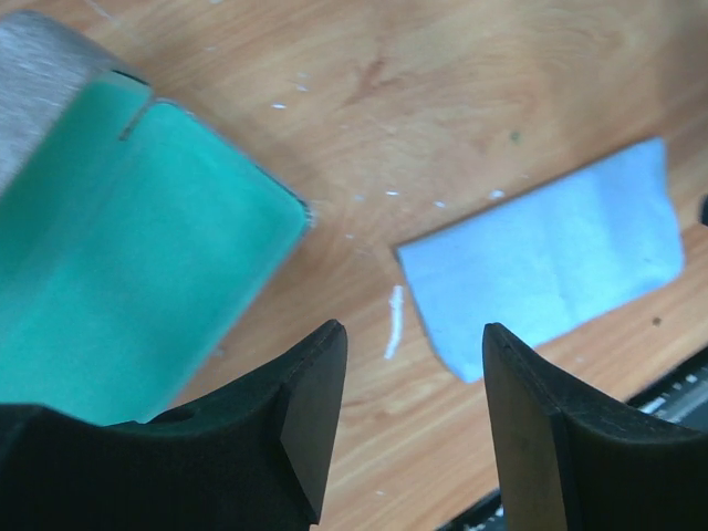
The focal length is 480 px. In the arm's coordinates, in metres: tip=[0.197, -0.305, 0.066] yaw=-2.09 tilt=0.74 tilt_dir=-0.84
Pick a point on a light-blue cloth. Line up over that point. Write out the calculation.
Light-blue cloth: at (566, 251)
Spot straight below the gripper: (376, 289)
Offset right in the image ~ 0.091 m
Offset up in the image ~ 0.014 m
Image right, in the arm's axes = (cos(yaw), sin(yaw)) = (cos(-2.09), sin(-2.09)) = (-0.496, -0.868)
Image up, in the arm's axes = (-sin(yaw), cos(yaw)) = (0.868, -0.496)
Move = offset right * image right + offset up * image up = 0.091 * (-0.496, -0.868) + 0.014 * (0.868, -0.496) = (-0.033, -0.086) m
Goal = tip + move = (0.197, -0.305) + (-0.033, -0.086) = (0.164, -0.391) m
Length of the move = sqrt((-0.033)**2 + (-0.086)**2) = 0.092 m
Lined up before moving (within 0.02 m)? 0.092 >= 0.02, so no
